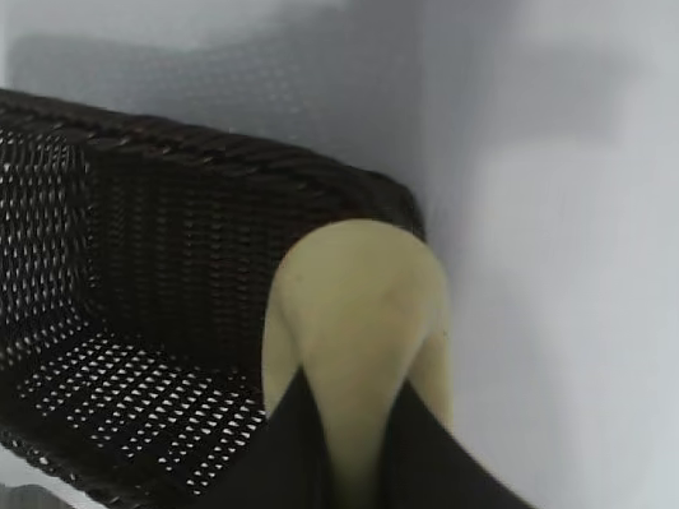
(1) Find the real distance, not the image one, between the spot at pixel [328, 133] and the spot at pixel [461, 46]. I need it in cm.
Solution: 7.6 centimetres
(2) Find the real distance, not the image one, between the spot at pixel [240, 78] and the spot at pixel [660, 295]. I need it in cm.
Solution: 22.4 centimetres
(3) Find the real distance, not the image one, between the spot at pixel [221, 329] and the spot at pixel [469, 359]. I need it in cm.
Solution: 13.3 centimetres
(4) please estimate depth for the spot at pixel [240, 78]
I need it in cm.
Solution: 34.1 centimetres
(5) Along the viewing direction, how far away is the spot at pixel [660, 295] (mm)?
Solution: 266 millimetres
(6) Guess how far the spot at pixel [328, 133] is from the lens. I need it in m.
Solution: 0.322 metres
